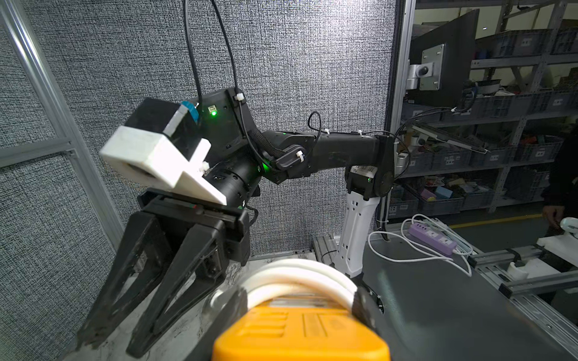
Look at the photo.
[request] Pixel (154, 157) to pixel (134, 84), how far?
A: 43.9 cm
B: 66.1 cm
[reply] B
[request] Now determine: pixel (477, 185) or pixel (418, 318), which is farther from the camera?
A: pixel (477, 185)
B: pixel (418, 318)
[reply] A
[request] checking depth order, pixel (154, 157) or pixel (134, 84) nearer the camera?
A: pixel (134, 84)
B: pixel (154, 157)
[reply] B
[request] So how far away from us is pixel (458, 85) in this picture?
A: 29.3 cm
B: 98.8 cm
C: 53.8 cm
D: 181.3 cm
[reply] C
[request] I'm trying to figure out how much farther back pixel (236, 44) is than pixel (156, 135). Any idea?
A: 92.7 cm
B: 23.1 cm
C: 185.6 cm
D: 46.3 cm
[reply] D
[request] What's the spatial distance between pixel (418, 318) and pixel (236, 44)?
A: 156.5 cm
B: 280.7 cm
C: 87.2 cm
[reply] C
